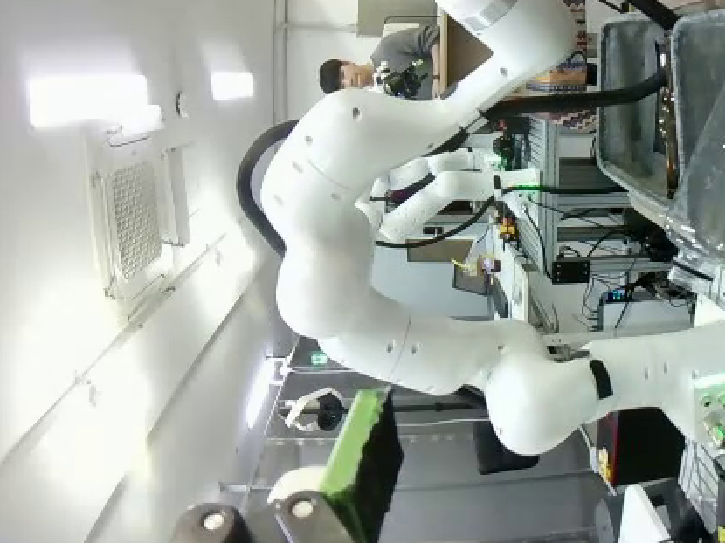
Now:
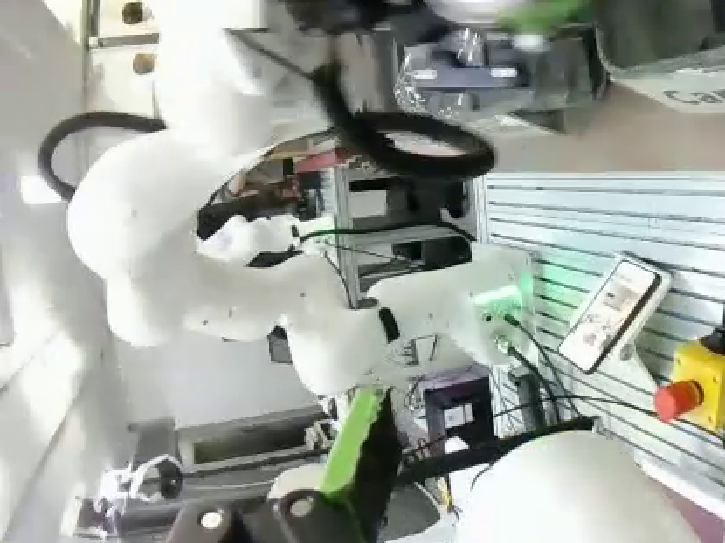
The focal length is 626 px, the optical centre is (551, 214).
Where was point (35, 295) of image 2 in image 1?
[213, 195]
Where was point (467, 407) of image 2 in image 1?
hidden
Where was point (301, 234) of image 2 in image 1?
[503, 186]
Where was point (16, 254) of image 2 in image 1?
[197, 155]
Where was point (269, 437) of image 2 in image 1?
hidden
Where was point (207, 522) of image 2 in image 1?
on the gripper
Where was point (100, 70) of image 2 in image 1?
out of view
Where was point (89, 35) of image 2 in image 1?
out of view
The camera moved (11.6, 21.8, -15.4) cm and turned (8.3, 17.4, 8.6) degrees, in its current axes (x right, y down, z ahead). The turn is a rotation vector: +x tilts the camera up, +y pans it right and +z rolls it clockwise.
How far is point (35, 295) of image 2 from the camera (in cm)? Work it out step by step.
Match in image 1: (213, 195)
Lens distortion: too large to triangulate
Depth ≈ 302.0 cm
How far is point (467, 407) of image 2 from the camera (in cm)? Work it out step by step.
Match in image 1: hidden, so can't triangulate
Depth ≈ 218.0 cm
